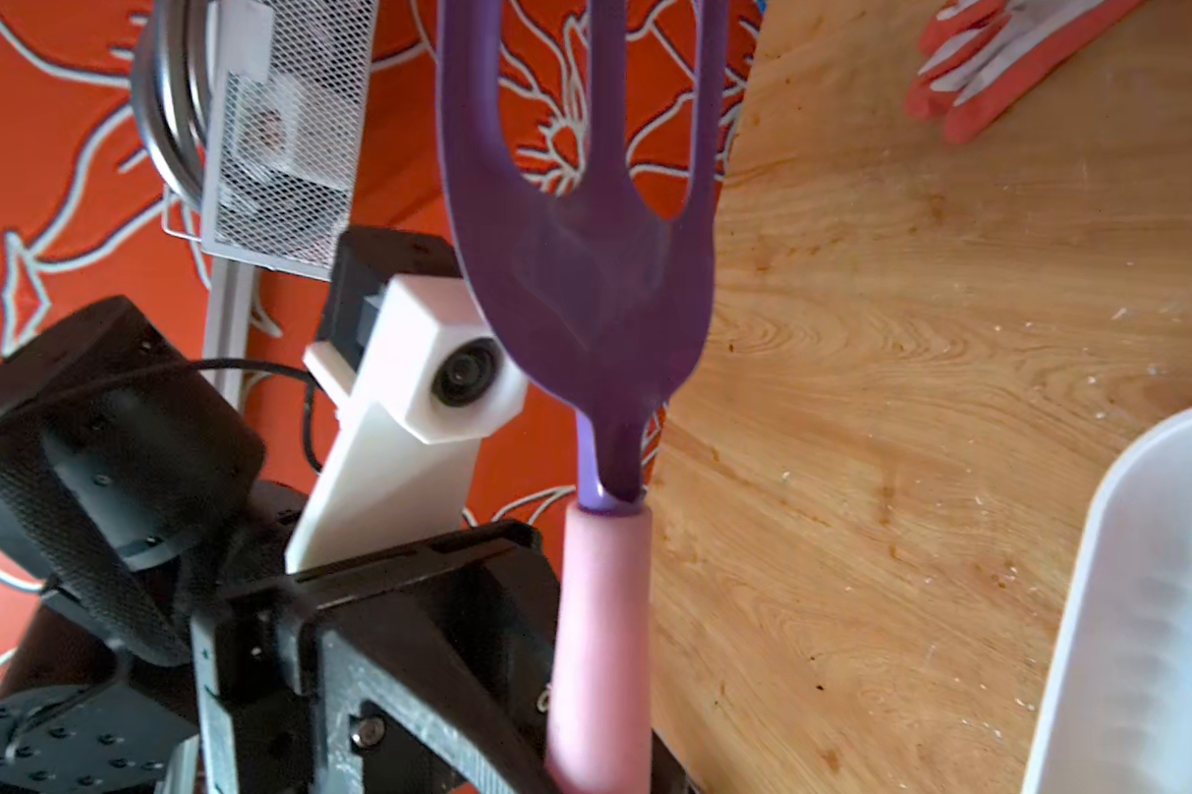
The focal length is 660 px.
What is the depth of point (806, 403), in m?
0.53
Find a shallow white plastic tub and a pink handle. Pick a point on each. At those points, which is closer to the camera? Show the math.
Shallow white plastic tub: pixel (1122, 760), depth ≈ 28.7 cm
Pink handle: pixel (611, 764), depth ≈ 14.5 cm
Depths: 14.5 < 28.7
Closer: pink handle
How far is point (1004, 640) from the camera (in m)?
0.36
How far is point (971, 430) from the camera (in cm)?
39.3
